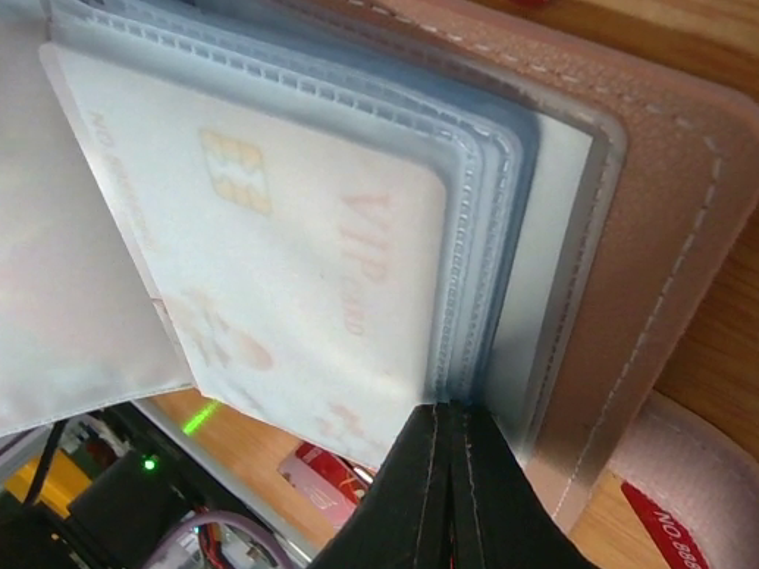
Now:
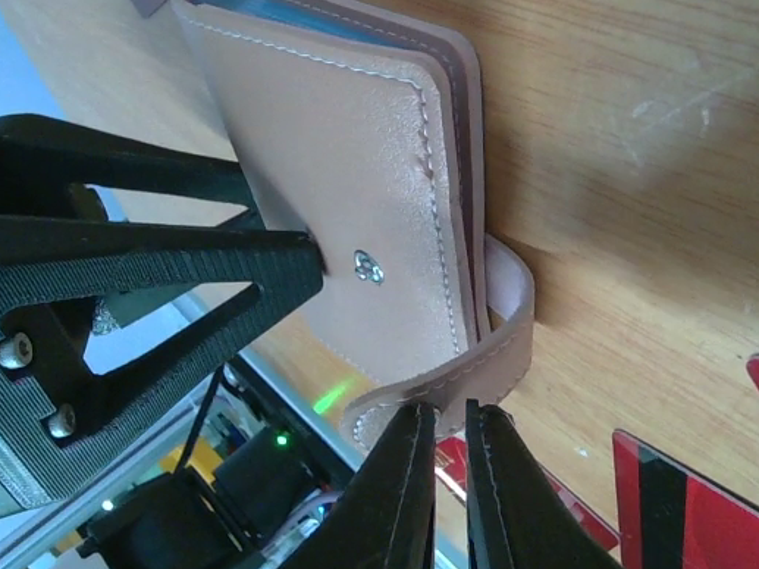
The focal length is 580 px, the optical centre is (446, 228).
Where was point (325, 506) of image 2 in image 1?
[200, 527]
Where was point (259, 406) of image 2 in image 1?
[122, 427]
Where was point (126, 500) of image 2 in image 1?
out of view
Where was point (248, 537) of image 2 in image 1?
out of view
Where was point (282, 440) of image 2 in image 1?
[150, 464]
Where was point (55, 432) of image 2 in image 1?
out of view
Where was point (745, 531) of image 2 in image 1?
out of view
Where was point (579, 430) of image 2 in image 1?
hidden
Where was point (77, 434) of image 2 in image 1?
out of view
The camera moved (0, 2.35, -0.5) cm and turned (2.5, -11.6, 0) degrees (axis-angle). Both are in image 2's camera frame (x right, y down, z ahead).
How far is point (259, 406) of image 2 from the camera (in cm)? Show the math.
Same point in image 1: (122, 427)
Lens distortion: small
Corrected for the turn = (122, 427) rotated by (-2.5, 11.6, 0) degrees = (259, 437)
Parallax in y = 437 - 406 = 31 px
Pixels from centre = 437 - 228 = 209 px
Depth = (focal length * move down - pixels from centre * move ahead) / parallax = (580 * 2.35 - 209 * (-0.5)) / 31 = (1363 - (-104.5)) / 31 = 1467.5 / 31 = 47.3 cm
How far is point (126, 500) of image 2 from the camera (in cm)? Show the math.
Same point in image 1: out of view, so can't triangulate
Estimated depth ≈ 37.5 cm
